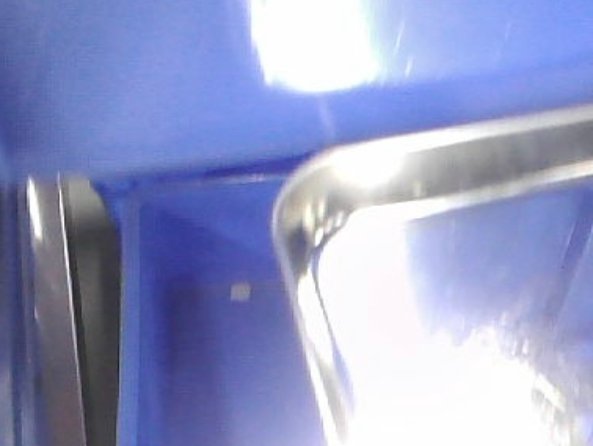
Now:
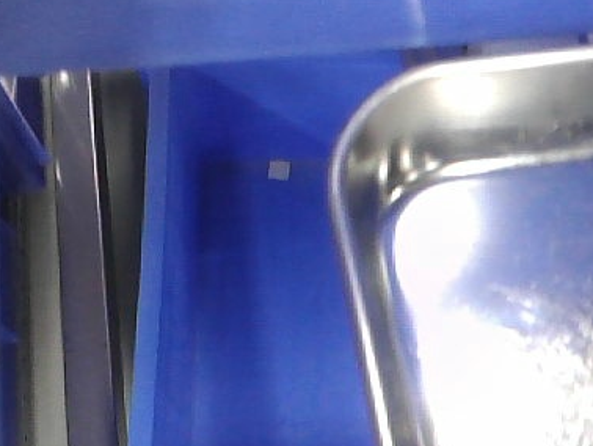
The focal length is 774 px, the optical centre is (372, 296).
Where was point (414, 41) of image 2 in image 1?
[328, 141]
